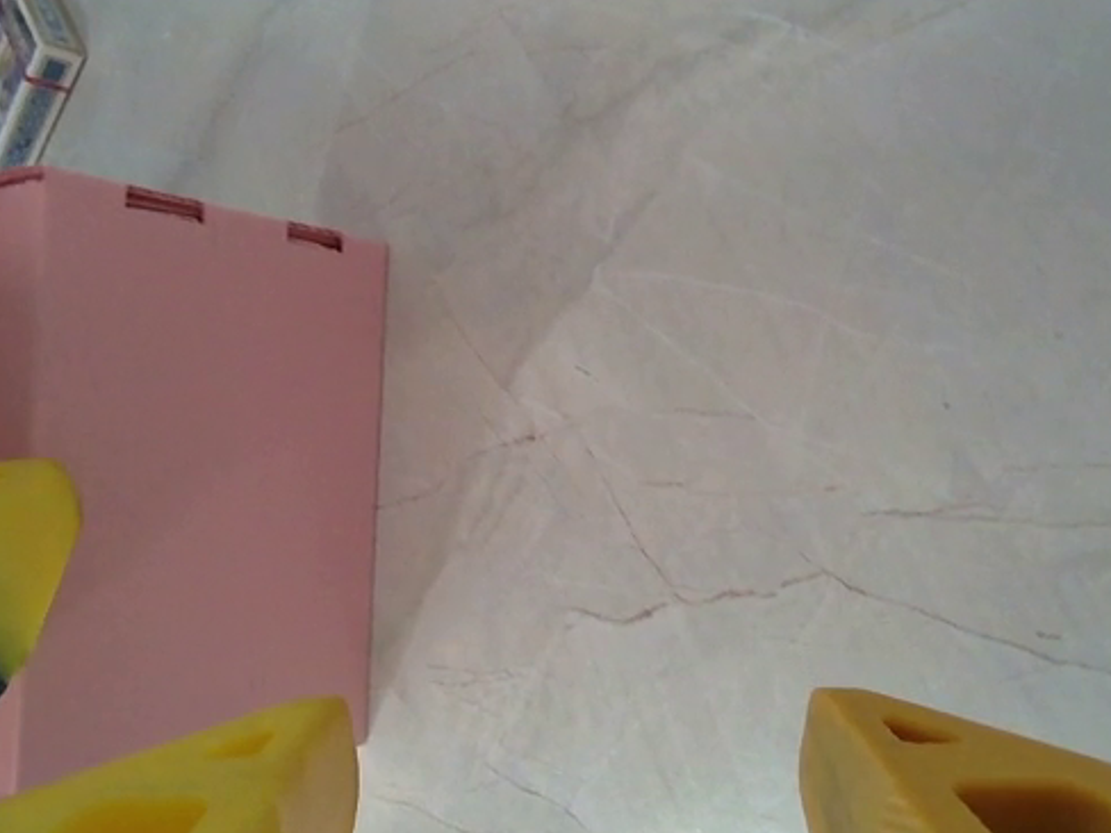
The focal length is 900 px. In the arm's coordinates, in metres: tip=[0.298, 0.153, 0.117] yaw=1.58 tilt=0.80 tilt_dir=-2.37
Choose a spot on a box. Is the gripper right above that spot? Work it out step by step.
Box: at (28, 44)
Spot straight below the gripper: (884, 615)
Error right in the image ≈ -0.345 m
Error up in the image ≈ 0.220 m
Image right, in the arm's axes = (cos(yaw), sin(yaw)) = (cos(1.58), sin(1.58)) = (-0.009, 1.000)
Image up, in the arm's axes = (-sin(yaw), cos(yaw)) = (-1.000, -0.009)
Move = error right * image right + error up * image up = -0.345 * (-0.009, 1.000) + 0.220 * (-1.000, -0.009) = (-0.217, -0.347) m
New position = tip + move = (0.298, 0.153) + (-0.217, -0.347) = (0.081, -0.194) m
Distance to move = sqrt((-0.217)^2 + (-0.347)^2) = 0.409 m
Lined up (within 0.02 m)? 0.409 >= 0.02, so no
